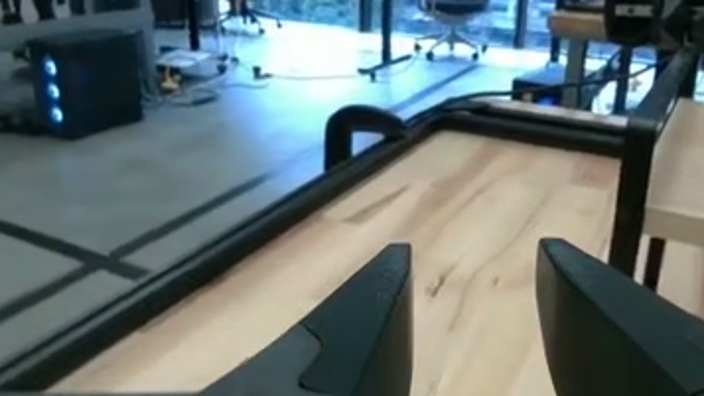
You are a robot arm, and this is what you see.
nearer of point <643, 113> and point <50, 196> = Point <643, 113>.
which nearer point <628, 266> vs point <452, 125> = Point <628, 266>.
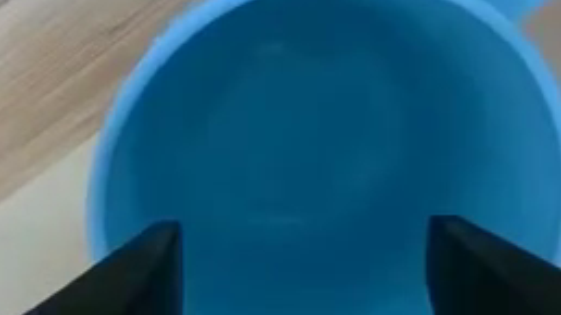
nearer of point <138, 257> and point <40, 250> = Point <138, 257>.
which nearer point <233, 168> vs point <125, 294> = Point <125, 294>.
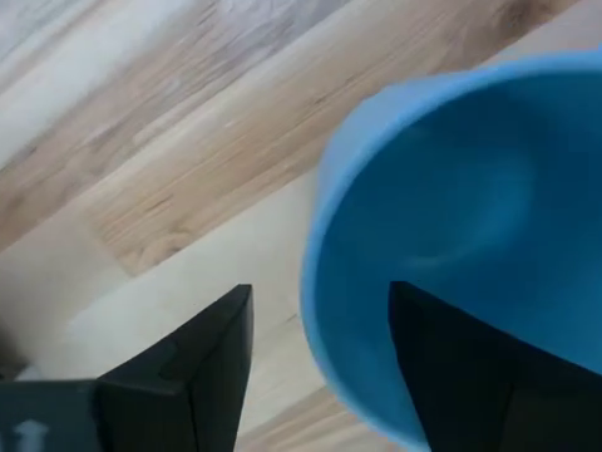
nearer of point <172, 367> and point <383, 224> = Point <172, 367>.
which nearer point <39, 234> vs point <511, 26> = Point <511, 26>.
